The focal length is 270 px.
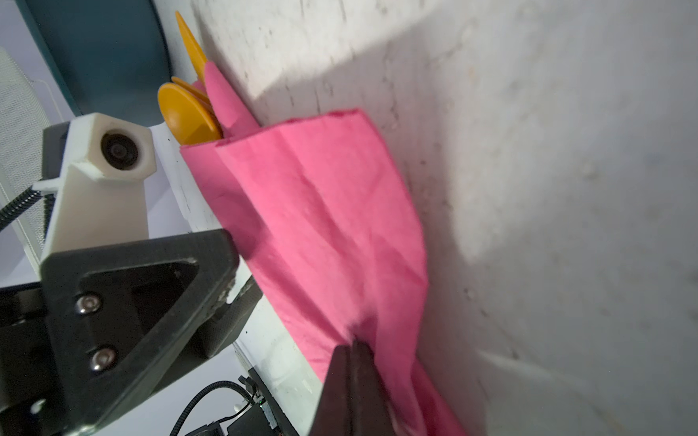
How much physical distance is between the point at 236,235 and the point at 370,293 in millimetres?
70

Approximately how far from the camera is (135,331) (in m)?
0.12

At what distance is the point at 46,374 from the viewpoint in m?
0.10

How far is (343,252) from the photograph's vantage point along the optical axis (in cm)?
8.4

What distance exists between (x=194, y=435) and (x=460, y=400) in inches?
16.67

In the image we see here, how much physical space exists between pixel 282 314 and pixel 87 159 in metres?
0.12

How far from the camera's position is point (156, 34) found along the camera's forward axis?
18.1 cm

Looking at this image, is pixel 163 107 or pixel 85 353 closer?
pixel 85 353

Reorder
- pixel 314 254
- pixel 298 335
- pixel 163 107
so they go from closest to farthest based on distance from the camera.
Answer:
pixel 314 254, pixel 298 335, pixel 163 107

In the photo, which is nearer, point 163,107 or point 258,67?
point 258,67

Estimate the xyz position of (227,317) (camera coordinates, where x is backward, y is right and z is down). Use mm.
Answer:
(-149, -66, 51)

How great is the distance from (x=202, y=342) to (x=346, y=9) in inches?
6.59

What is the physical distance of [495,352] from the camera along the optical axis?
0.207 feet

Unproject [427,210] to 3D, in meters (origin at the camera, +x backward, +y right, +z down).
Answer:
(-0.063, 0.018, -0.002)

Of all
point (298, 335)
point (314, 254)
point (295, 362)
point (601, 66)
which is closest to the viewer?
point (601, 66)

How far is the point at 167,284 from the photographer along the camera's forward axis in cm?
13.7

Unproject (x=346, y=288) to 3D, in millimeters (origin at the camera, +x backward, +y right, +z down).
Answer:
(-89, -1, 22)

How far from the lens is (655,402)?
4.3 centimetres

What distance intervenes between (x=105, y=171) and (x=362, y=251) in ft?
0.49

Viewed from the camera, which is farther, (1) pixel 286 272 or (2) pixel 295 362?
(2) pixel 295 362

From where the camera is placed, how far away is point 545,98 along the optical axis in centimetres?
3.9

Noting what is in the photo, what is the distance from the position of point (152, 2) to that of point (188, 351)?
217 millimetres

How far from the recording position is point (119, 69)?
17.3 centimetres
